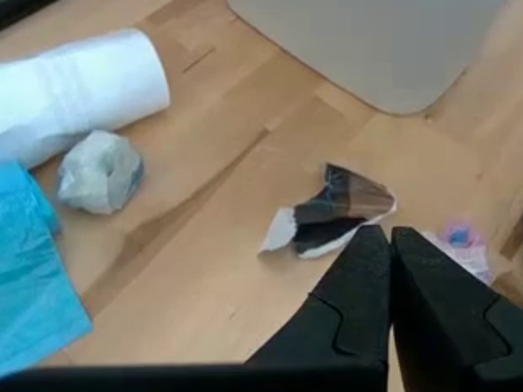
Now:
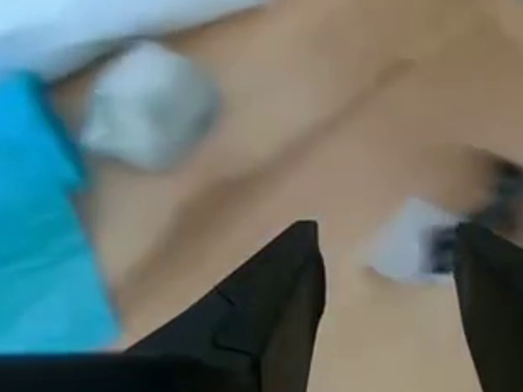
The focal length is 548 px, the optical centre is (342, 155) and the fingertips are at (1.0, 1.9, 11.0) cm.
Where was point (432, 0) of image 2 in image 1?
[278, 94]
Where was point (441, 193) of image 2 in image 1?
[300, 201]
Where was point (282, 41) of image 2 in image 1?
[183, 129]
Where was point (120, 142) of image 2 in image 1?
[84, 190]
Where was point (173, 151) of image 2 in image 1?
[120, 198]
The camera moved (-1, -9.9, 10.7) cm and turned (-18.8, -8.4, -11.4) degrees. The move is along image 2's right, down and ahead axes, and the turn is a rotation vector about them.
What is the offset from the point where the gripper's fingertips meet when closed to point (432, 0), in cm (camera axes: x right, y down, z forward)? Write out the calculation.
In image 1: (278, 94)
Lens distortion: small
Corrected for the turn = (278, 94) rotated by (18.8, 8.4, 11.4) degrees = (390, -105)
Shift in y = -105 − 0 = -105 px
Pixels from centre = -105 − 155 = -260 px
Depth = (focal length × move down − pixels from centre × move ahead) ÷ shift = (548 × (-9.9) − (-260) × 10.7) ÷ (-105) = (-5425.2 − (-2782)) ÷ (-105) = -2643.2 ÷ (-105) = 25.2 cm
Right of the camera = (x − centre x) × depth ÷ focal length = (432 − 342) × 25.2 ÷ 548 = 4.1 cm
Down from the camera = (y − centre y) × depth ÷ focal length = (0 − 155) × 25.2 ÷ 548 = -7.1 cm
Offset = (right, down, depth) − fingertips = (4.1, -7.1, 25.2) − (1.0, 1.9, 11.0) = (3.1, -9.0, 14.2) cm
Between the fingers? no
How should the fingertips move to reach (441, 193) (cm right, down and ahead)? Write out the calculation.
In image 1: (300, 201)
Lens distortion: small
Corrected for the turn = (300, 201) rotated by (18.8, 8.4, 11.4) degrees = (391, 18)
Shift in y = 18 − 193 = -175 px
Pixels from centre = 18 − 155 = -137 px
Depth = (focal length × move down − pixels from centre × move ahead) ÷ shift = (548 × (-9.9) − (-137) × 10.7) ÷ (-175) = (-5425.2 − (-1465.9)) ÷ (-175) = -3959.3 ÷ (-175) = 22.6 cm
Right of the camera = (x − centre x) × depth ÷ focal length = (441 − 342) × 22.6 ÷ 548 = 4.1 cm
Down from the camera = (y − centre y) × depth ÷ focal length = (193 − 155) × 22.6 ÷ 548 = 1.6 cm
Offset = (right, down, depth) − fingertips = (4.1, 1.6, 22.6) − (1.0, 1.9, 11.0) = (3.1, -0.3, 11.6) cm
Between the fingers? no
